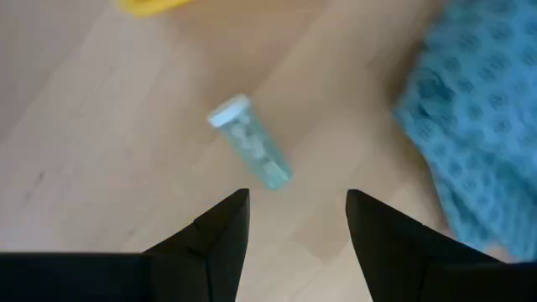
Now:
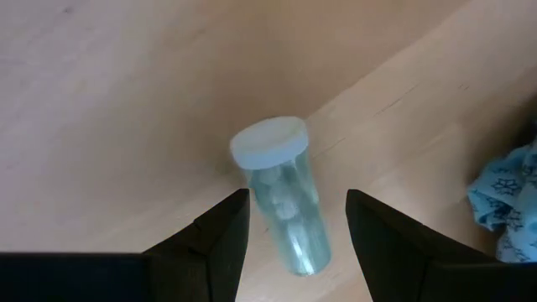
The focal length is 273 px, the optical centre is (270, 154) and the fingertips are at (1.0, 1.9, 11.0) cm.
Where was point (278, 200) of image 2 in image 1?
[249, 146]
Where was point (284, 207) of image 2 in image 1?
[255, 151]
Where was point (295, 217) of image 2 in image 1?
[264, 156]
